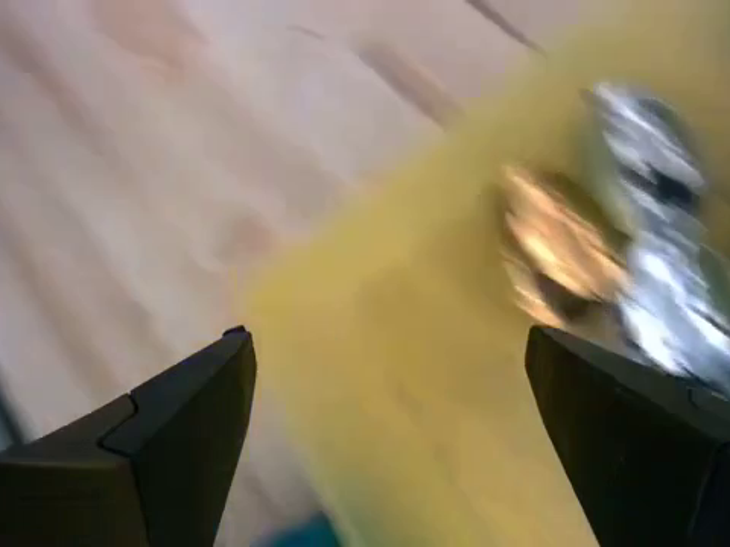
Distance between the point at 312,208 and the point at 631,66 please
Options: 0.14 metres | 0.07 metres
0.14 metres
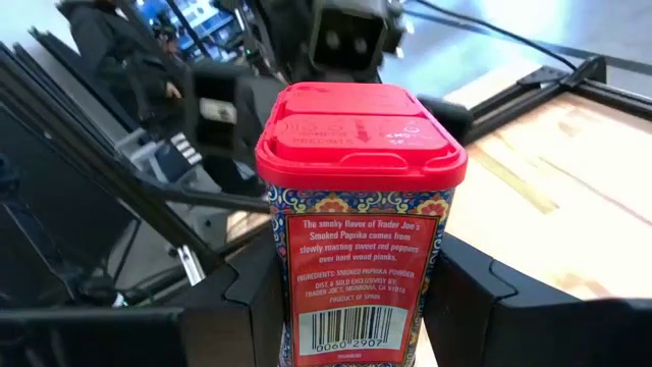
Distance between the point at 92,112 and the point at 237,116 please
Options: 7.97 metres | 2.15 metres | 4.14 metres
4.14 metres
